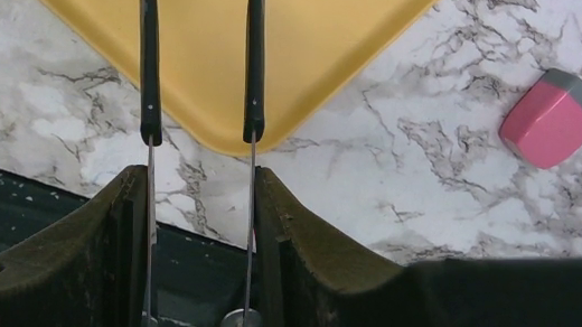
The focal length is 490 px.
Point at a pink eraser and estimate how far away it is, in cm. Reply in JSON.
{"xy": [560, 113], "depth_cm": 28.1}
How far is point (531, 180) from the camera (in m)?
0.325
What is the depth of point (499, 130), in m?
0.305
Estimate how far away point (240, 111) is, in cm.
27.0
